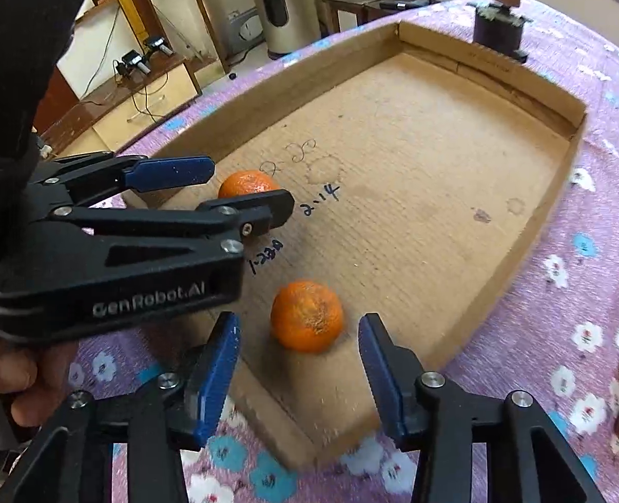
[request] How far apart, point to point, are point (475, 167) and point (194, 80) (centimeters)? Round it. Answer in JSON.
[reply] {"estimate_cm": 167}
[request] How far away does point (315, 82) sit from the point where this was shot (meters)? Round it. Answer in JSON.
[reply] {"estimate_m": 0.24}
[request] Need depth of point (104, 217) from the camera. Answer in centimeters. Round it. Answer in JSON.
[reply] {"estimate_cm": 9}
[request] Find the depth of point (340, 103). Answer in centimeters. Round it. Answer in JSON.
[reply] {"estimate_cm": 24}
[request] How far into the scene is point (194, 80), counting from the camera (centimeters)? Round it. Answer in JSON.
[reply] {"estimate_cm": 142}
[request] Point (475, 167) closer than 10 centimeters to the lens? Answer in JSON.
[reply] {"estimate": false}
